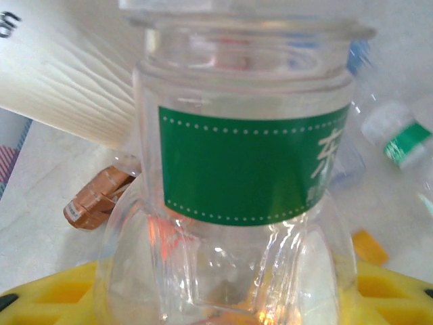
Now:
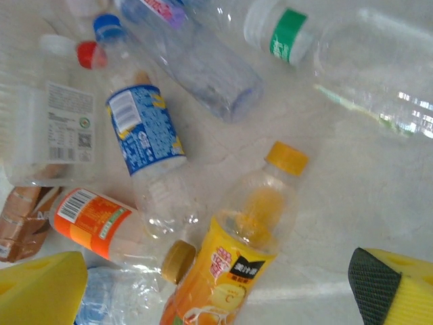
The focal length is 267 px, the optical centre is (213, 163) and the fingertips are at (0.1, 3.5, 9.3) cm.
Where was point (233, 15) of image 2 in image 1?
[362, 109]
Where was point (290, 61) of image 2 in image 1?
[401, 165]
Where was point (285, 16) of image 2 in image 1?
[411, 127]
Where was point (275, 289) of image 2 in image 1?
out of view
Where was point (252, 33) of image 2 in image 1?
[371, 129]
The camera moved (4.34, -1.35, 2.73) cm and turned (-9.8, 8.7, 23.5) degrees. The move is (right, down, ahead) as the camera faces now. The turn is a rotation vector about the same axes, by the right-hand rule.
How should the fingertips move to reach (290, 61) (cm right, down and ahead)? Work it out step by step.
Same point in image 1: (401, 165)
Lens distortion: small
With the camera's turn undone = (401, 165) rotated by (9.8, -8.7, -23.5) degrees = (329, 58)
Shift in x = 329 − 290 = 39 px
Pixels from centre = 329 − 213 = 116 px
Depth = (focal length × move right − pixels from centre × move ahead) / shift = (267 × 4.34 − 116 × 2.73) / 39 = (1158.78 − 316.68) / 39 = 842.1 / 39 = 21.6 cm
Right of the camera = (x − centre x) × depth / focal length = (290 − 213) × 21.6 / 267 = 6.2 cm
Down from the camera = (y − centre y) × depth / focal length = (61 − 163) × 21.6 / 267 = -8.3 cm
Offset = (right, down, depth) − fingertips = (6.2, -8.3, 21.6) − (0.1, 3.5, 9.3) = (6.1, -11.8, 12.3) cm
Is that point where the fingertips would close? no
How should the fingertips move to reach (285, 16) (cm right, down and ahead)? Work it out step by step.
Same point in image 1: (411, 127)
Lens distortion: small
With the camera's turn undone = (411, 127) rotated by (9.8, -8.7, -23.5) degrees = (327, 18)
Shift in x = 327 − 285 = 42 px
Pixels from centre = 327 − 213 = 114 px
Depth = (focal length × move right − pixels from centre × move ahead) / shift = (267 × 4.34 − 114 × 2.73) / 42 = (1158.78 − 311.22) / 42 = 847.56 / 42 = 20.2 cm
Right of the camera ≈ 5.6 cm
Down from the camera ≈ -11.2 cm
Offset = (right, down, depth) − fingertips = (5.6, -11.2, 20.2) − (0.1, 3.5, 9.3) = (5.5, -14.7, 10.9) cm
Is that point where the fingertips would close? no
